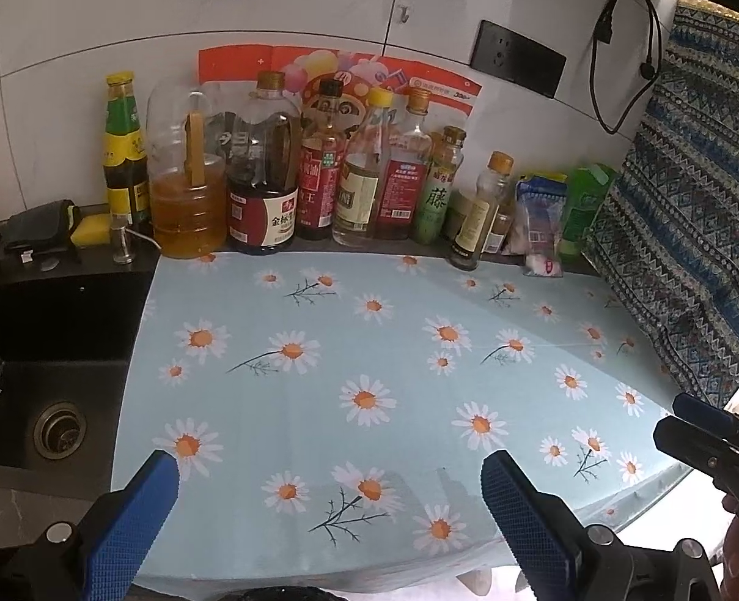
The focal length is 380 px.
[INFO] distant one of the spot at pixel (618, 287), the spot at pixel (503, 576): The spot at pixel (503, 576)
[INFO] the spot at pixel (503, 576) to the spot at pixel (613, 404) dist: 939 mm
[INFO] estimated 3D distance, the spot at pixel (252, 48) to the spot at pixel (218, 171): 178 mm
[INFO] closer: the spot at pixel (252, 48) or the spot at pixel (613, 404): The spot at pixel (252, 48)
